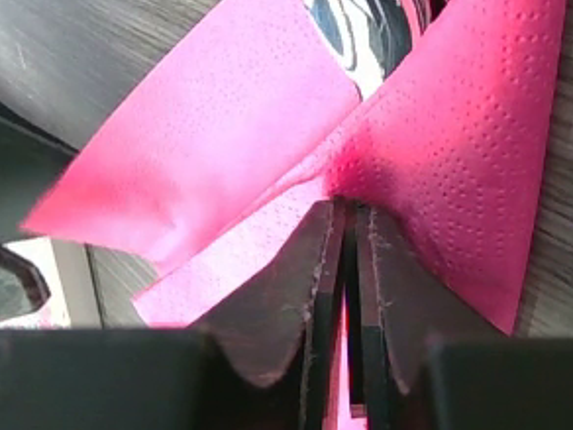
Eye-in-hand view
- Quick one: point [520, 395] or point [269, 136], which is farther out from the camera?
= point [269, 136]
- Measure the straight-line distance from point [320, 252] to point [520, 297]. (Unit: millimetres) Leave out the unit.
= 39
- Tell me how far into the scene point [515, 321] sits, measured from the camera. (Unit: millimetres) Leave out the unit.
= 135
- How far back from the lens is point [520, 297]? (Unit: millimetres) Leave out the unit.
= 132
